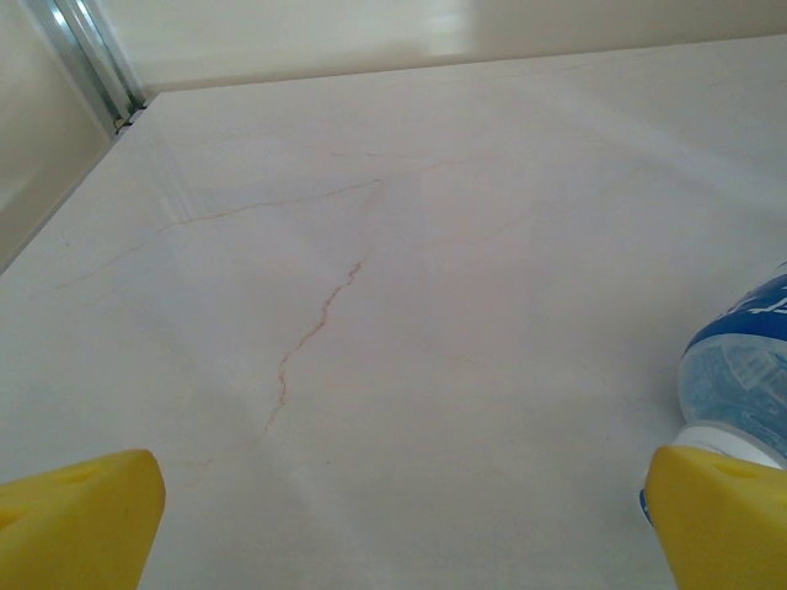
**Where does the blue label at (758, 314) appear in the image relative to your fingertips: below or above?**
Above.

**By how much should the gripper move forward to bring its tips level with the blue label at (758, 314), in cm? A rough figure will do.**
About 4 cm.

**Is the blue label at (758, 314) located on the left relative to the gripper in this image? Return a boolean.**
False

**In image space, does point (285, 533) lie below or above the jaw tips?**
Below.

